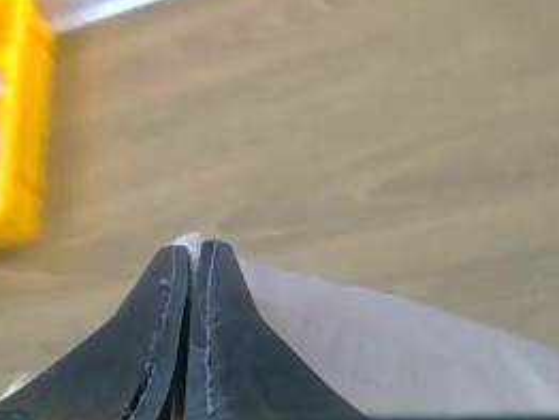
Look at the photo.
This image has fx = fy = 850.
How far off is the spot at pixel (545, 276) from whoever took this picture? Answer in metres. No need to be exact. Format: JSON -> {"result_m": 0.48}
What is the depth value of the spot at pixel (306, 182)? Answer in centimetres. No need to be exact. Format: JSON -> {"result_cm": 57}
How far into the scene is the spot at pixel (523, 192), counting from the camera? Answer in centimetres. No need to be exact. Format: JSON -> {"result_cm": 50}
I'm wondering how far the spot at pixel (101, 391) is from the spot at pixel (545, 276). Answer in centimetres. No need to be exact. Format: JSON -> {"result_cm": 43}
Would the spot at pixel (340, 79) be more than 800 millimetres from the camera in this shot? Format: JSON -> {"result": false}
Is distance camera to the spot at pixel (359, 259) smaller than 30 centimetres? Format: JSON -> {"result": false}
